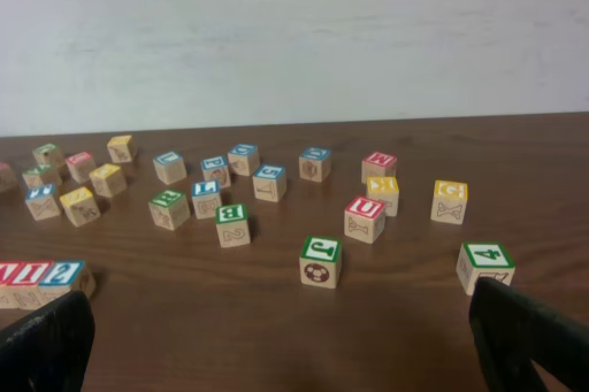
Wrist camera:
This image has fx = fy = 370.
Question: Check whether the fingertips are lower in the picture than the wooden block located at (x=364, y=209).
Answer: Yes

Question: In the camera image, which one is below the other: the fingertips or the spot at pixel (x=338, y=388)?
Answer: The spot at pixel (x=338, y=388)

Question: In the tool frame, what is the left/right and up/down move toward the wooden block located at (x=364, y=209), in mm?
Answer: Right: 85 mm / down: 99 mm

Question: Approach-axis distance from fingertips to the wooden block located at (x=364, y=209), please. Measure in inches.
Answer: 9.5 in

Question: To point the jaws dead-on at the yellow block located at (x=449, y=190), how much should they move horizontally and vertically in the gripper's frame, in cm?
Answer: Right: 17.4 cm / down: 8.8 cm

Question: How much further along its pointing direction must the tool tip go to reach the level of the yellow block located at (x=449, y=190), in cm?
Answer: 26.2 cm

